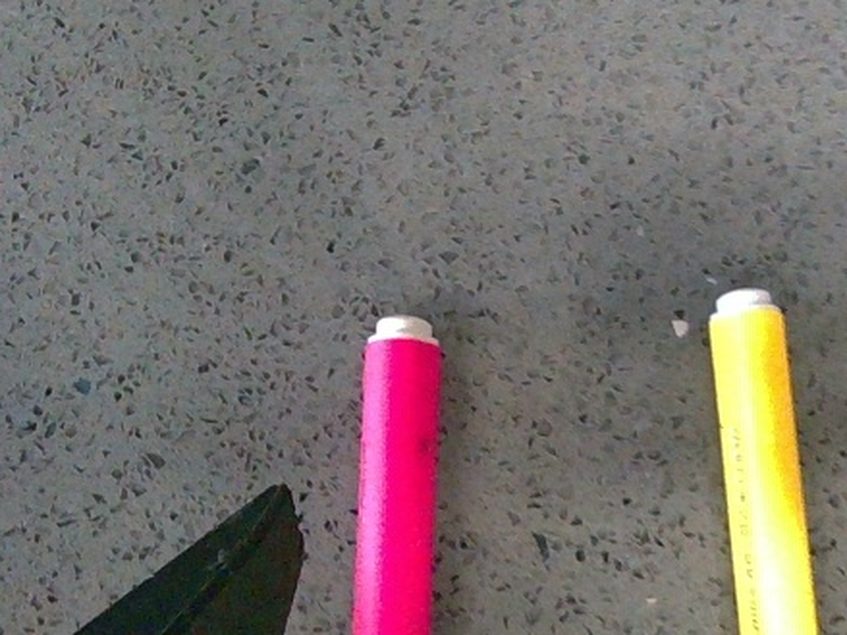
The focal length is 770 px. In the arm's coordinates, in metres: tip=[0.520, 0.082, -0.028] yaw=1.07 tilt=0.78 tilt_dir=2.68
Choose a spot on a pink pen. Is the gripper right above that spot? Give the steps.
Pink pen: at (392, 608)
Going straight down, the gripper lands at: (584, 522)
Gap right in the picture: about -0.037 m
Gap up in the picture: about -0.017 m
Picture right, in the arm's axes = (cos(yaw), sin(yaw)) = (cos(1.07), sin(1.07)) = (0.480, 0.877)
Picture up, in the arm's axes = (-sin(yaw), cos(yaw)) = (-0.877, 0.480)
Move = gap right * picture right + gap up * picture up = -0.037 * (0.480, 0.877) + (-0.017) * (-0.877, 0.480) = (-0.003, -0.041) m
Goal = tip + move = (0.520, 0.082) + (-0.003, -0.041) = (0.517, 0.041) m
Length of the move = sqrt((-0.003)^2 + (-0.041)^2) = 0.041 m
Lined up (within 0.02 m)? 0.041 >= 0.02, so no
